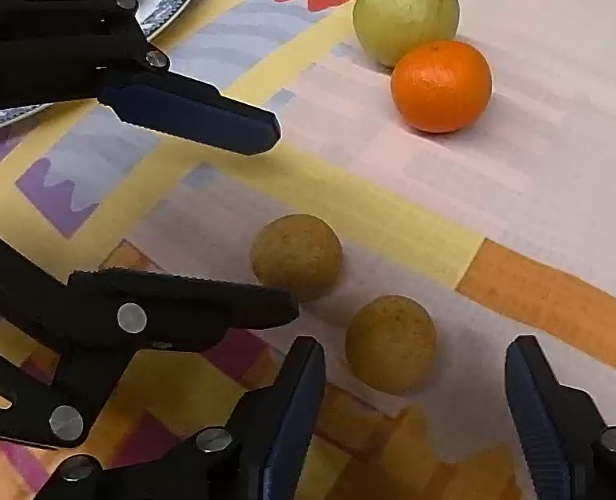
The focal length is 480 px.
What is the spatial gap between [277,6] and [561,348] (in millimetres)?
245

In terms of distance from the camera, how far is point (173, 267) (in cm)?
17.3

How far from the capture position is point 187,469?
0.243ft

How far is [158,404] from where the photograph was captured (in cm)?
14.6

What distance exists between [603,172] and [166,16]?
0.246m

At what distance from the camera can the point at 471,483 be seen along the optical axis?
0.395ft

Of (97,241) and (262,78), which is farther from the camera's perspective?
(262,78)

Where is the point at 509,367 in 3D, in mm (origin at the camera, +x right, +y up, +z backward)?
(49, -30, -111)

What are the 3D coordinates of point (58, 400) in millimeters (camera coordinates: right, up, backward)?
(-52, -30, -85)

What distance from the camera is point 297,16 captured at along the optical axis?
0.259m

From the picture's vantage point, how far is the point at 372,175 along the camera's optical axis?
185mm

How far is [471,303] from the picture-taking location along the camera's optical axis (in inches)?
5.93

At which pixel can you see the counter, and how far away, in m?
[604, 165], 0.174 m

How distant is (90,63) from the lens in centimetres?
12.1

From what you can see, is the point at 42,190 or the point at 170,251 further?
the point at 42,190

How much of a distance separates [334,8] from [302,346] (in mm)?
221

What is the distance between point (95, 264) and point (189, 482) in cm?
12.9
